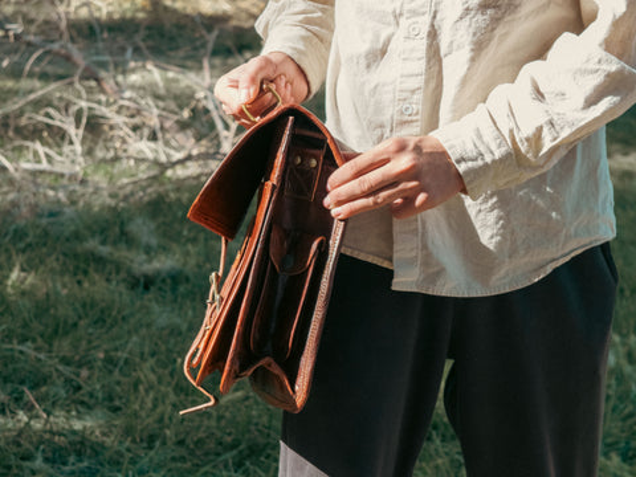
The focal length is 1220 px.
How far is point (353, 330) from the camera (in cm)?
150.4
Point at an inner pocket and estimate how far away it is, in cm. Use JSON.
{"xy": [285, 292], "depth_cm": 146.6}
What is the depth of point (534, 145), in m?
1.351
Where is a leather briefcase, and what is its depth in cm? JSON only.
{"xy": [269, 259], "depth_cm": 143.5}
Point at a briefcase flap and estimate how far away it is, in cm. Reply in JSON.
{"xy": [249, 170], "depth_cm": 149.3}
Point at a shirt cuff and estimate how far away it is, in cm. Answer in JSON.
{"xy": [477, 151], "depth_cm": 135.0}
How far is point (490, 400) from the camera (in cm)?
153.1
